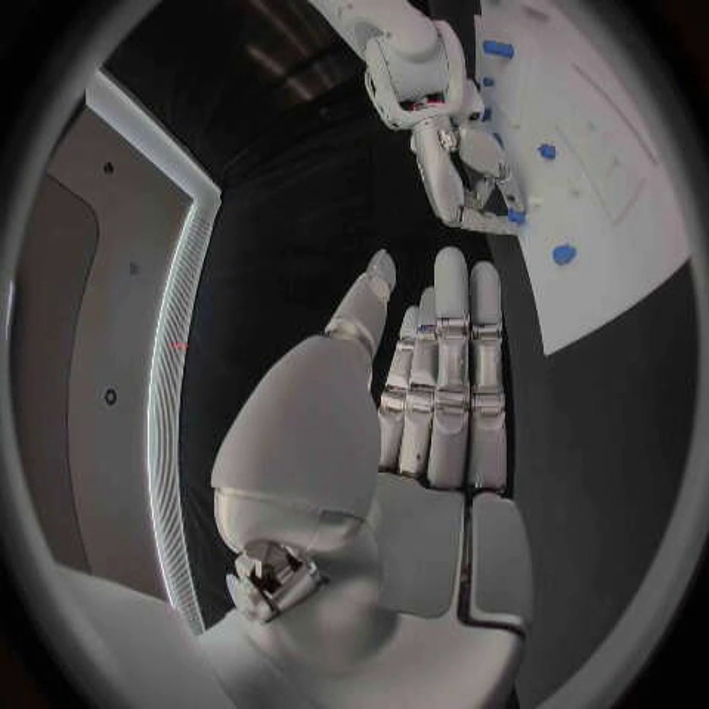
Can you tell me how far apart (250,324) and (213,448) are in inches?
22.01

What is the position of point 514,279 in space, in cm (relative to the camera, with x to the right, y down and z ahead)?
(26.5, -10.2, 27.3)

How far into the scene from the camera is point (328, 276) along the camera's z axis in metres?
0.80

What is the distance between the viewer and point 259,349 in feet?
2.79

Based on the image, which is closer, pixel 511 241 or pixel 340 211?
pixel 511 241

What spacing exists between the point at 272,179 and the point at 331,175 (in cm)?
48.7

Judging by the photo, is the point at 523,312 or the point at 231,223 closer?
the point at 523,312

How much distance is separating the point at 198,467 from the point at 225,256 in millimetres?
1052

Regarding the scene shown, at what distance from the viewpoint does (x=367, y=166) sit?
85.5cm

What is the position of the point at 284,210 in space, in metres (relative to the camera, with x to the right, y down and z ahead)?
(-0.411, -0.644, 0.976)

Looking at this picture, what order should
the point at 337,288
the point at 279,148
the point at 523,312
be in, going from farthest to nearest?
the point at 279,148 > the point at 337,288 > the point at 523,312

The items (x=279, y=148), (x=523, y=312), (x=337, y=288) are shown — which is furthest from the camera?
(x=279, y=148)

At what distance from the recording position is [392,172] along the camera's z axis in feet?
2.61

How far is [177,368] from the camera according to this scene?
3.427 feet

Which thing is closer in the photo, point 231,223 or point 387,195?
point 387,195

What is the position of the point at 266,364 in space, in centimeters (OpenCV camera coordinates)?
(-39.3, 3.1, 81.6)

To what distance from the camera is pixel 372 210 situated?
0.79 meters

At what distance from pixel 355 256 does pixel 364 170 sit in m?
0.43

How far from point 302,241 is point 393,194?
455 mm

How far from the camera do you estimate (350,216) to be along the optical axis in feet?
2.71

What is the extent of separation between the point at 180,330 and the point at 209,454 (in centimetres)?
73.2

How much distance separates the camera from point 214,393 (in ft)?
2.98

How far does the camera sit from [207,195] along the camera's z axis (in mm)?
1159
